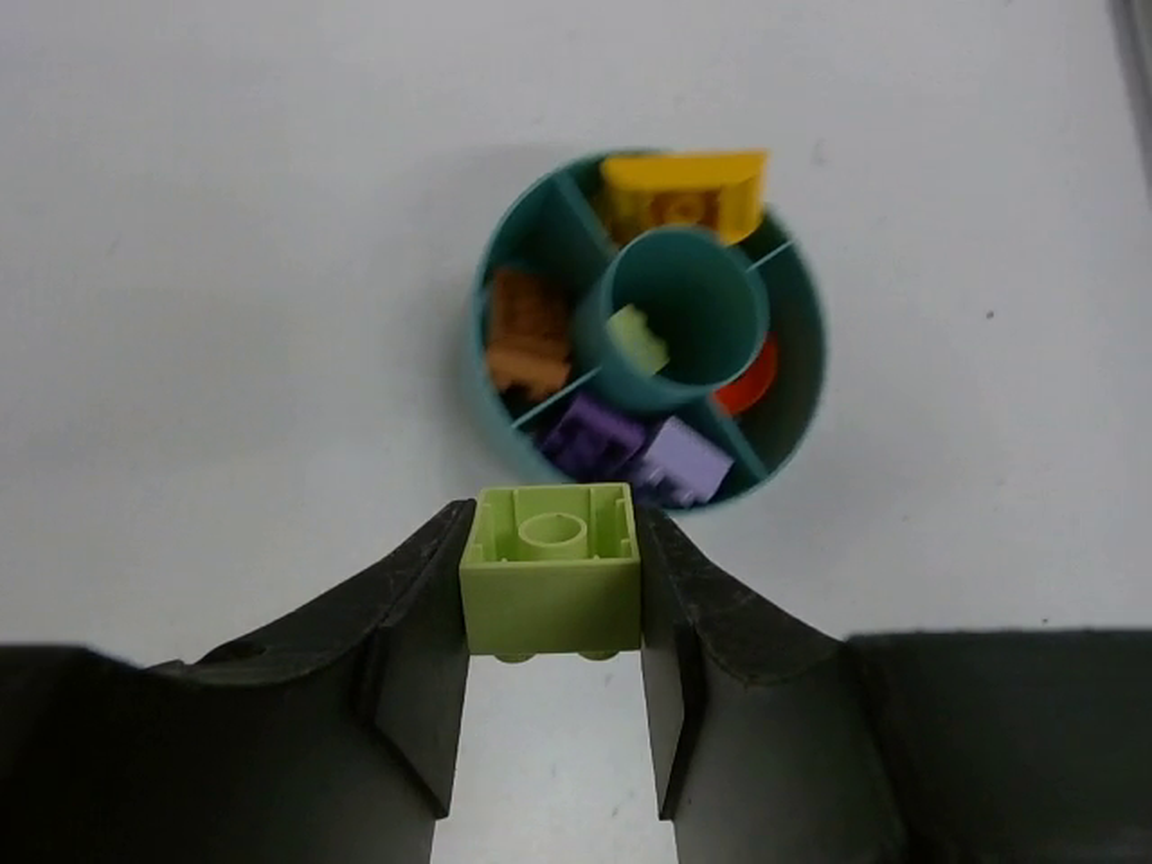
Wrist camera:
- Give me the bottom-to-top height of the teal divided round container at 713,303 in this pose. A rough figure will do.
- Its top is 5 in up.
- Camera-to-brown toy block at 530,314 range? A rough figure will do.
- Around 12 in.
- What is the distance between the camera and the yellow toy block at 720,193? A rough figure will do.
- About 10 in.
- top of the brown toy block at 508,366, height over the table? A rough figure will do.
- Its top is 4 in up.
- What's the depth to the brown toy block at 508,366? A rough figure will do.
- Roughly 10 in from the viewpoint.
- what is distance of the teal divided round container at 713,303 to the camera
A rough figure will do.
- It's 11 in away.
